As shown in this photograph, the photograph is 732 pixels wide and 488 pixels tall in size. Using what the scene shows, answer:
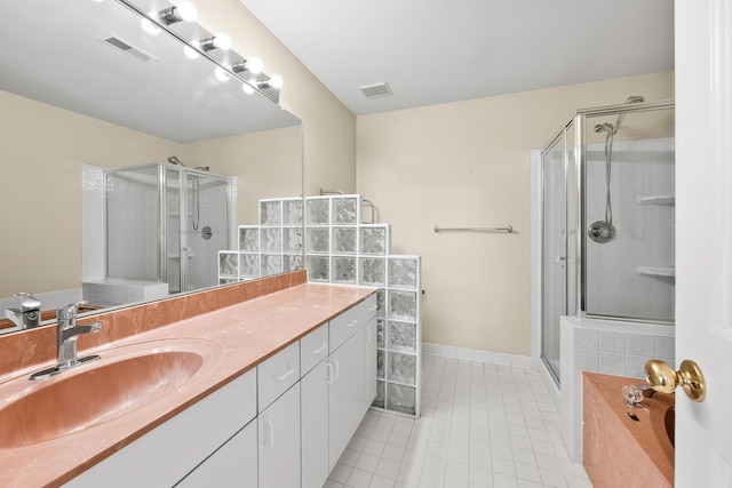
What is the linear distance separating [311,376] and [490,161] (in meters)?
2.29

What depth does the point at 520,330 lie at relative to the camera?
2611mm

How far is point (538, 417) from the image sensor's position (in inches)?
76.3

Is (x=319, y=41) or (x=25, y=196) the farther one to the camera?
(x=319, y=41)

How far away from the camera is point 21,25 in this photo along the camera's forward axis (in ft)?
2.85

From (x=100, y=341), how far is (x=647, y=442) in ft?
6.17

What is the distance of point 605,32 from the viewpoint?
1832 millimetres

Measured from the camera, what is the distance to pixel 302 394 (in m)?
1.12

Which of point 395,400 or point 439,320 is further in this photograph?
point 439,320

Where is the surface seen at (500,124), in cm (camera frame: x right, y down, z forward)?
(115, -102, 262)

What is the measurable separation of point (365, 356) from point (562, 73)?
2.44 m

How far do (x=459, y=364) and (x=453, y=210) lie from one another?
1.36 metres

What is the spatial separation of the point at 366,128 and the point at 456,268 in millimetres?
1601

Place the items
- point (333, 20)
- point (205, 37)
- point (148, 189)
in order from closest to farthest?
point (148, 189) → point (205, 37) → point (333, 20)

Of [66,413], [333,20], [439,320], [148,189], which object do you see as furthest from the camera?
[439,320]

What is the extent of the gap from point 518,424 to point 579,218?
130 cm

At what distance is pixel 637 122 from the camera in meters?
2.11

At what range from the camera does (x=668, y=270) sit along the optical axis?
200cm

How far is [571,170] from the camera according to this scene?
199cm

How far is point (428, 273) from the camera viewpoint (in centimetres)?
285

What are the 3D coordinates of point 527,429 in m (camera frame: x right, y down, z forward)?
(0.96, 1.10, 1.83)

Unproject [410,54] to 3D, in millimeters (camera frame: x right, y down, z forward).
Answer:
(293, -1265, 2045)

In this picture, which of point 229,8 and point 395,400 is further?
point 395,400
